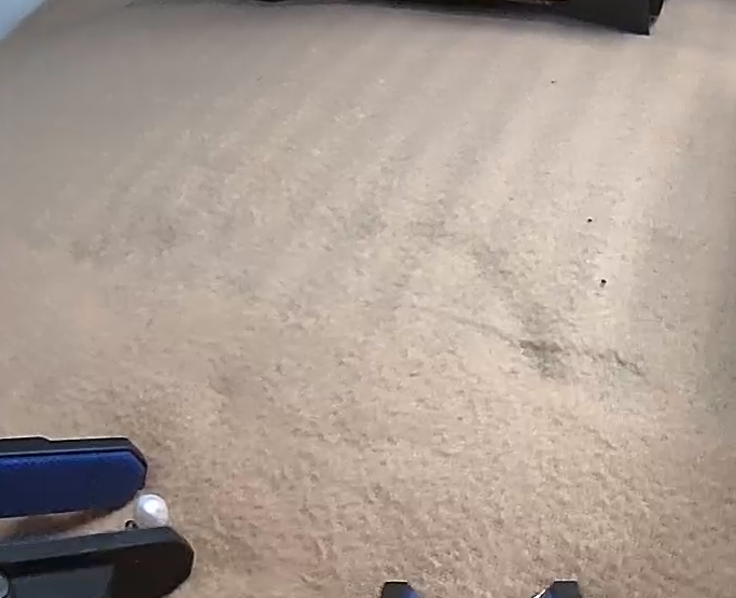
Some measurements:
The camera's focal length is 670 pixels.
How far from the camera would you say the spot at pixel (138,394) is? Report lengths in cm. 16.9
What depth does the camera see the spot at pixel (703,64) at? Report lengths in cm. 21.7
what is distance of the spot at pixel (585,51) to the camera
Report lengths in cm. 23.3
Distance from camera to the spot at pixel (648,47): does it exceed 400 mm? no
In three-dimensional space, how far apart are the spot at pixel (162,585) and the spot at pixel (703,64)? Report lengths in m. 0.242
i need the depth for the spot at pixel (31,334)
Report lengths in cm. 19.9
